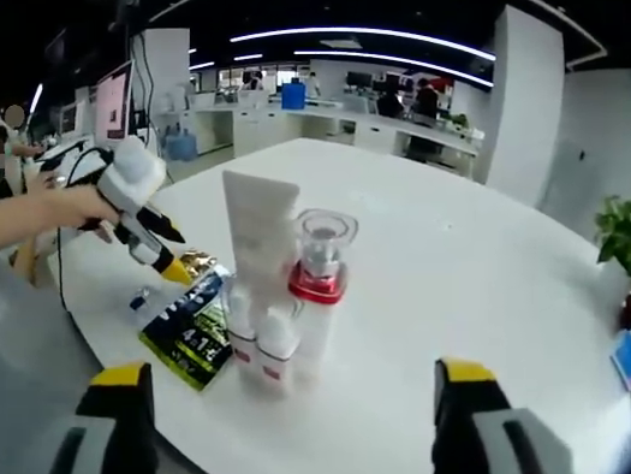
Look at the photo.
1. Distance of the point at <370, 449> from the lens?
around 0.16 m
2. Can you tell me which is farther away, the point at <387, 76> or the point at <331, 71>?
the point at <331, 71>
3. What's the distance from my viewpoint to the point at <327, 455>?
around 0.16 m
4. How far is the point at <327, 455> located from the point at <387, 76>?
around 5.02 m
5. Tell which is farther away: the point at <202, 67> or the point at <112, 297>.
the point at <202, 67>
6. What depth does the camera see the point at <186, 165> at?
around 2.94 m
